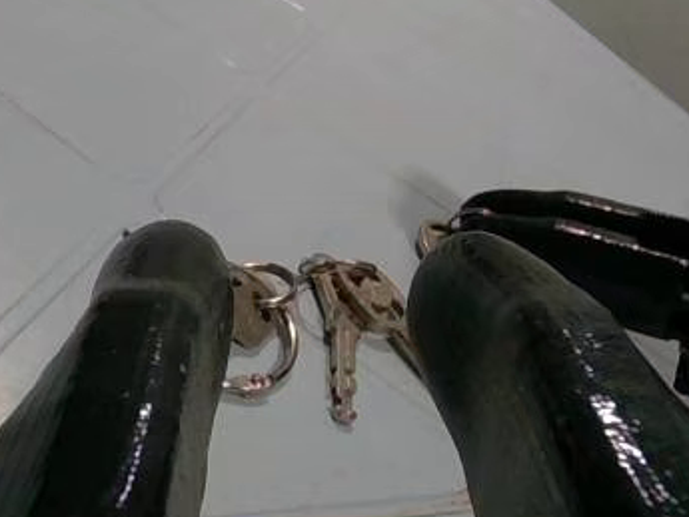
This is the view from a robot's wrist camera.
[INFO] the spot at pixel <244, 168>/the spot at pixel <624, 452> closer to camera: the spot at pixel <624, 452>
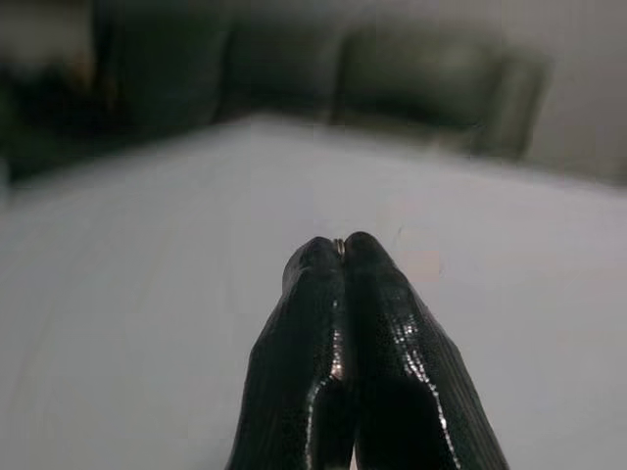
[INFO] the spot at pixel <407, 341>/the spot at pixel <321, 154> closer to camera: the spot at pixel <407, 341>
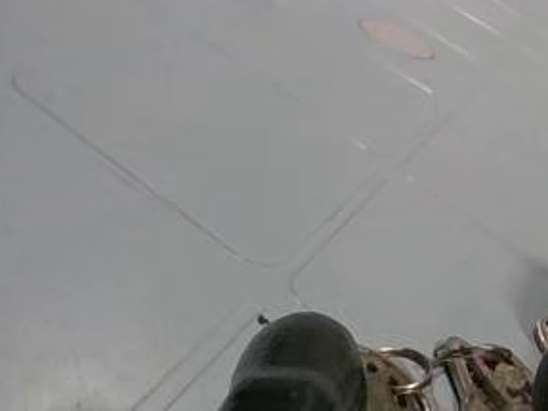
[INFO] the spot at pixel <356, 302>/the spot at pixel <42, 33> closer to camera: the spot at pixel <356, 302>
